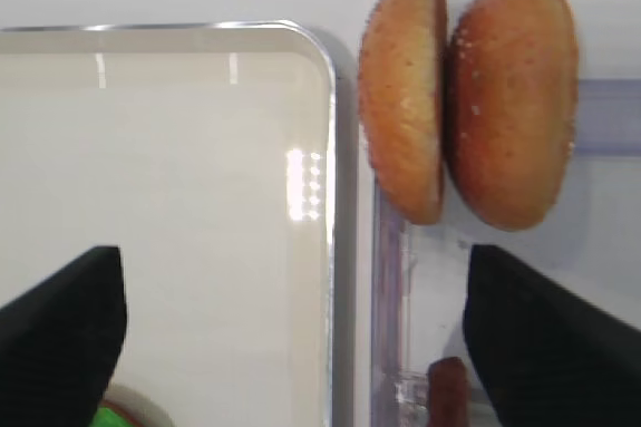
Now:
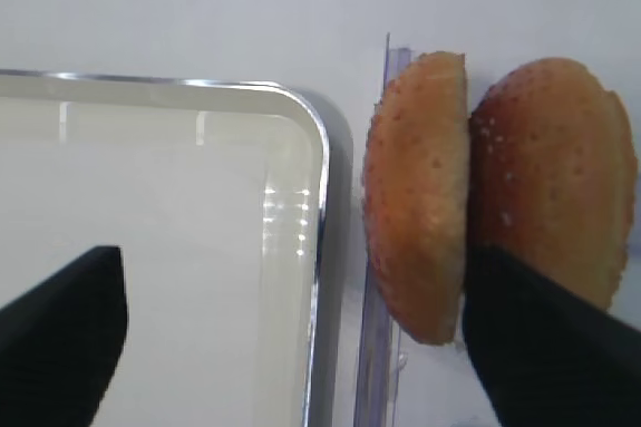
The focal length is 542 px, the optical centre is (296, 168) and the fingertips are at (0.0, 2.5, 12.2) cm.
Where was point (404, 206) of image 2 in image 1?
[386, 101]
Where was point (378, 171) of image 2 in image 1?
[365, 76]
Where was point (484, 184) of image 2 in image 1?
[459, 86]
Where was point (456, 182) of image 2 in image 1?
[426, 76]
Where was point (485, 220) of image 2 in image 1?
[460, 115]
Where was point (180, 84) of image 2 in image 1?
[203, 27]
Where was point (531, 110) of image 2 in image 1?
[493, 16]
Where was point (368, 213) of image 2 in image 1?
[361, 115]
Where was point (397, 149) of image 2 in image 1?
[378, 56]
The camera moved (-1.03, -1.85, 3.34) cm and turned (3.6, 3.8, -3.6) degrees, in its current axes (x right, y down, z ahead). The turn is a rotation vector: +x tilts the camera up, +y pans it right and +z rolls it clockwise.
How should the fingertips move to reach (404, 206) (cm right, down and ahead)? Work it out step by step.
Same point in image 1: (386, 101)
Lens distortion: small
Corrected for the turn = (386, 101) rotated by (-3.6, -3.8, 3.6) degrees = (352, 140)
Disparity in y = 140 - 206 = -66 px
Pixels from centre = 140 - 168 = -28 px
Depth = (focal length * move down - pixels from centre * move ahead) / disparity = (542 * (-1.85) - (-28) * 3.34) / (-66) = (-1002.7 - (-93.52)) / (-66) = -909.18 / (-66) = 13.8 cm
Right of the camera = (x - centre x) * depth / focal length = (404 - 296) * 13.8 / 542 = 2.7 cm
Down from the camera = (y - centre y) * depth / focal length = (206 - 168) * 13.8 / 542 = 1.0 cm
Offset = (right, down, depth) - fingertips = (2.7, 1.0, 13.8) - (0.0, 2.5, 12.2) = (2.7, -1.5, 1.6) cm
Is that point where the fingertips would close? no
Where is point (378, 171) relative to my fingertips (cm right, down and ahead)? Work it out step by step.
Same point in image 1: (365, 76)
Lens distortion: small
Corrected for the turn = (365, 76) rotated by (-3.6, -3.8, 3.6) degrees = (333, 114)
Disparity in y = 114 - 171 = -57 px
Pixels from centre = 114 - 168 = -54 px
Depth = (focal length * move down - pixels from centre * move ahead) / disparity = (542 * (-1.85) - (-54) * 3.34) / (-57) = (-1002.7 - (-180.36)) / (-57) = -822.34 / (-57) = 14.4 cm
Right of the camera = (x - centre x) * depth / focal length = (378 - 296) * 14.4 / 542 = 2.2 cm
Down from the camera = (y - centre y) * depth / focal length = (171 - 168) * 14.4 / 542 = 0.1 cm
Offset = (right, down, depth) - fingertips = (2.2, 0.1, 14.4) - (0.0, 2.5, 12.2) = (2.2, -2.4, 2.2) cm
Is that point where the fingertips would close? no
